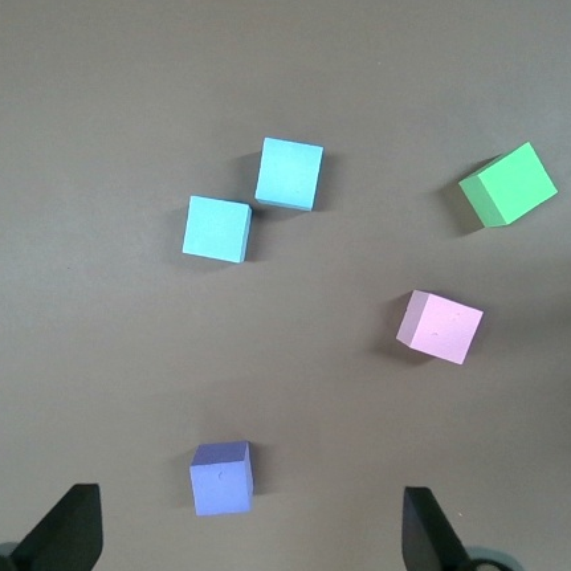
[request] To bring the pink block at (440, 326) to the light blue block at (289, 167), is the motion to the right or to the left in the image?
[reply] left
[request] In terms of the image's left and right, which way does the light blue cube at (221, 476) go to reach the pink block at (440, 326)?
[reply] right
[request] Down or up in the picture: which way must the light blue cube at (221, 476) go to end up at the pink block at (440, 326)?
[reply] up
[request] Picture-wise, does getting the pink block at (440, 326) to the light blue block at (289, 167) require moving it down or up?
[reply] up
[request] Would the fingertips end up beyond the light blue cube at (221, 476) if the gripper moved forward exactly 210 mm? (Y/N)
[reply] N
